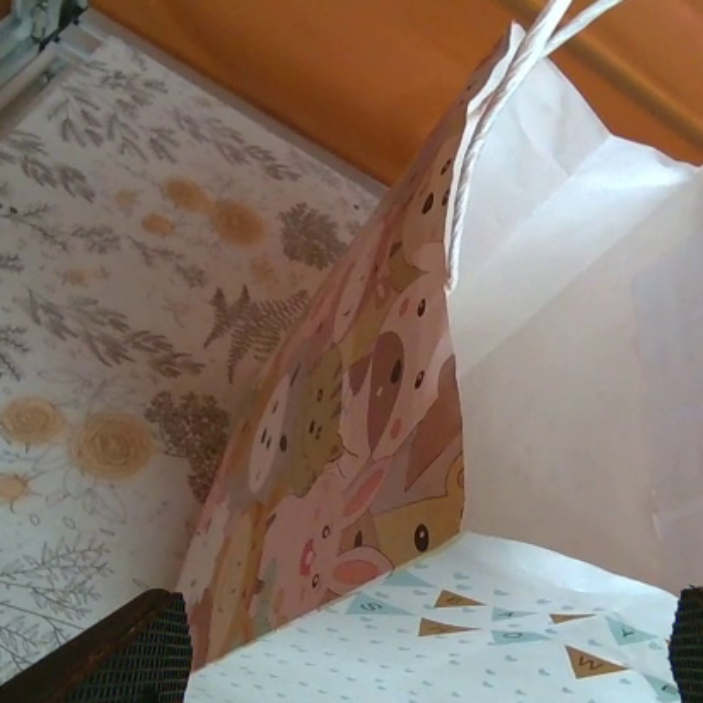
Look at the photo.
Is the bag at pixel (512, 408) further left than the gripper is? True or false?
false

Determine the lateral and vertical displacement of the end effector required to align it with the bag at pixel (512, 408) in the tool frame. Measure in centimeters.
right by 4.2 centimeters, down by 8.6 centimeters

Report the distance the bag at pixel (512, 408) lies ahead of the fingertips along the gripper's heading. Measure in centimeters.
22.8 centimeters

